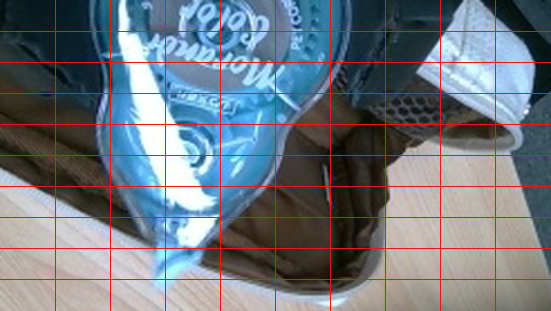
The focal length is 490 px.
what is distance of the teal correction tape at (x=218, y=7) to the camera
79 mm
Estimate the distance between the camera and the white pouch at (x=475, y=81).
134 mm
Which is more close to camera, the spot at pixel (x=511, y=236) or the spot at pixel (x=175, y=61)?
The spot at pixel (x=175, y=61)
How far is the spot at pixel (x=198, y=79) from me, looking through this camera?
83 mm
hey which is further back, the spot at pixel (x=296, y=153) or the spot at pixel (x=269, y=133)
The spot at pixel (x=296, y=153)
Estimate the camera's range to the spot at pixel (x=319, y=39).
84 mm
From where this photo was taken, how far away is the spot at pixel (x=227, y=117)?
86 mm
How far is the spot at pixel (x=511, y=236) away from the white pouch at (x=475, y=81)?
192 mm
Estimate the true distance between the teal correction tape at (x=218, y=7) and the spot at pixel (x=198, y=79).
13 mm
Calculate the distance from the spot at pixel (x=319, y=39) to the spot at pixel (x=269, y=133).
19 mm
